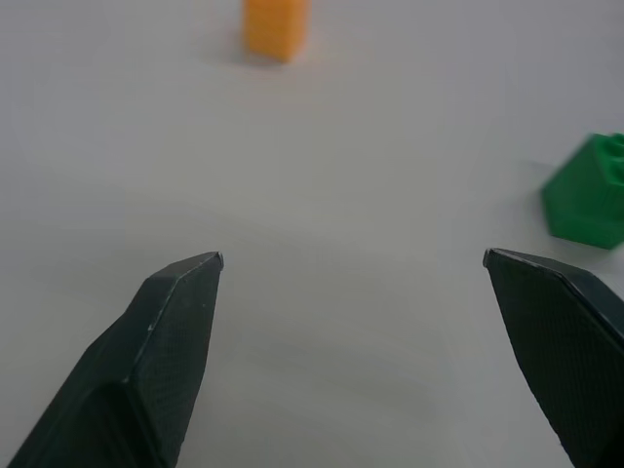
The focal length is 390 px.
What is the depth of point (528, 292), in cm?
8.0
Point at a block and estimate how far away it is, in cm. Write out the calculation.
Pixel: (583, 195)
Edges: (582, 144), (582, 242)
Span in the image = 242 - 144 = 98 px
True span ≈ 4.2 cm
Distance = focal length × true span / span in the image = 390 × 4.2 / 98 = 16.7 cm
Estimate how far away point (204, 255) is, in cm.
9.4
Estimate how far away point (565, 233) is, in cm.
16.4
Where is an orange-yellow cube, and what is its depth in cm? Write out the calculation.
Pixel: (274, 21)
Edges: (244, 31), (304, 31)
Span in the image = 304 - 244 = 60 px
True span ≈ 3.5 cm
Distance = focal length × true span / span in the image = 390 × 3.5 / 60 = 22.8 cm
